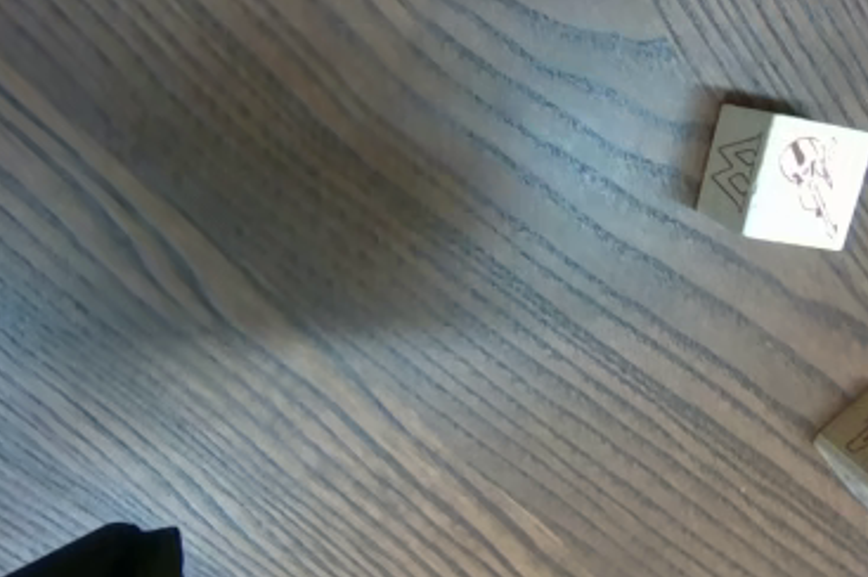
What's the actual width across the cream cube @ (784, 176)?

0.038 metres.

